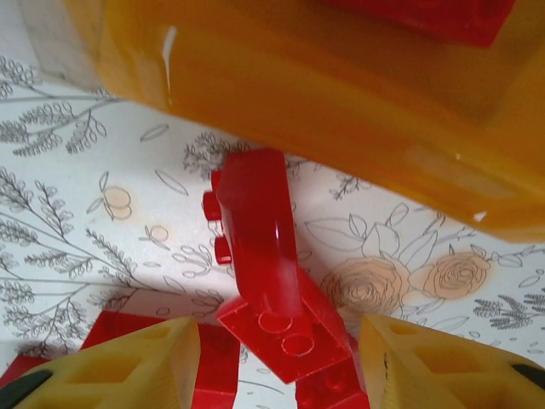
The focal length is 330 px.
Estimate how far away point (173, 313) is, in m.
0.15
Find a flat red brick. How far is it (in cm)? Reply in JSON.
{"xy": [294, 342], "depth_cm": 12.8}
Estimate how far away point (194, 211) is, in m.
0.12
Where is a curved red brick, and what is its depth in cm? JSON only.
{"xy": [259, 223], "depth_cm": 8.6}
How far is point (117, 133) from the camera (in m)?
0.11
